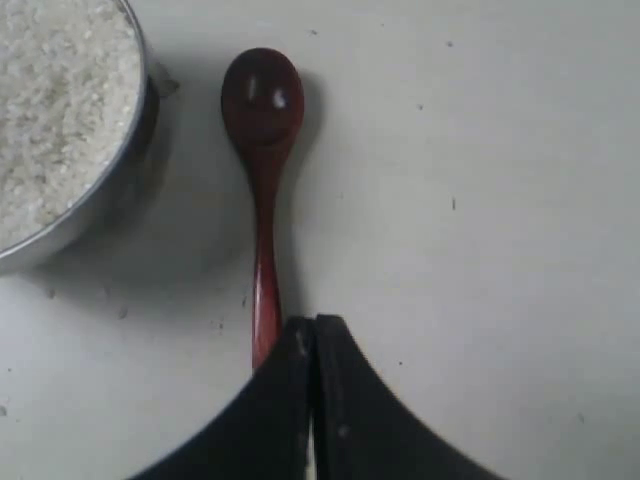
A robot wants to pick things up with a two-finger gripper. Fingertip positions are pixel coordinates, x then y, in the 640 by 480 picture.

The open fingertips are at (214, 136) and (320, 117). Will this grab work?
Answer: Yes

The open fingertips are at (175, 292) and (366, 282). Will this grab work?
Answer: No

